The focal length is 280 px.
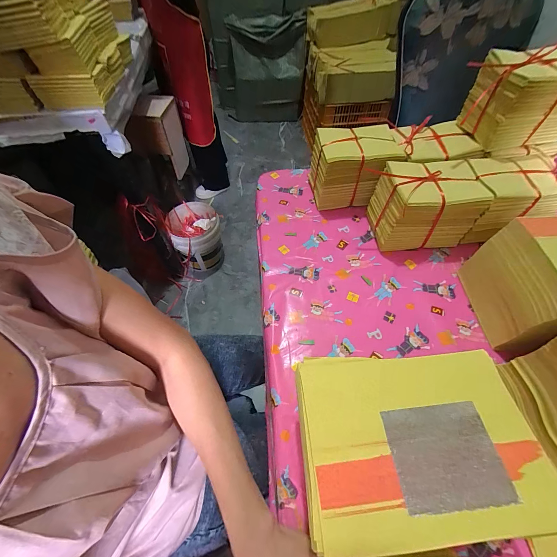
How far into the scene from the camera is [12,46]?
0.678 metres

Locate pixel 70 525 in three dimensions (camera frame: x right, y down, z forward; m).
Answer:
(-0.144, 0.171, 0.191)

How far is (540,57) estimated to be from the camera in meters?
0.465

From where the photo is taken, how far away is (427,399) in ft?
0.994

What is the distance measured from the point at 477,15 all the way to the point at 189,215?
127.2cm

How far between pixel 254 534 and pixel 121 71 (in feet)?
3.966

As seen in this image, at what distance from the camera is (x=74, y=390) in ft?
0.705

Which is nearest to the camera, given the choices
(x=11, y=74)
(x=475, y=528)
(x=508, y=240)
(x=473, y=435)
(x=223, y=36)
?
(x=475, y=528)

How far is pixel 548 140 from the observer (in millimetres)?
543

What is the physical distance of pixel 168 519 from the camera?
38.8 cm

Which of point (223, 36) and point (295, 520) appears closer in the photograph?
point (295, 520)

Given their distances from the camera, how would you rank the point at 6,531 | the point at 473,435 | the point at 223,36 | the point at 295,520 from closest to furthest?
1. the point at 6,531
2. the point at 473,435
3. the point at 295,520
4. the point at 223,36

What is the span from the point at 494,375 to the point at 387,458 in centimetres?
16.2

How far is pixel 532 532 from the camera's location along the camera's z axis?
239 mm

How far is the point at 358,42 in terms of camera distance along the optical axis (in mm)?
1590

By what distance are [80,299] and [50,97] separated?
838 millimetres

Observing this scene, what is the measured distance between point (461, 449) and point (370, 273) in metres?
0.323

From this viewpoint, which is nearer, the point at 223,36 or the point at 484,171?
the point at 484,171

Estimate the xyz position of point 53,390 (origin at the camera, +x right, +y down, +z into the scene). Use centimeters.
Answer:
(-16.3, 8.1, 20.0)

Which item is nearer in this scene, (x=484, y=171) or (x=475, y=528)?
(x=475, y=528)

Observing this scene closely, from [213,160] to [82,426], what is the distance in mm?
1771

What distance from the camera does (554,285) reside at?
0.356m

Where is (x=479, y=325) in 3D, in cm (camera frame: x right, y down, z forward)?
(35.3, 8.2, 48.7)
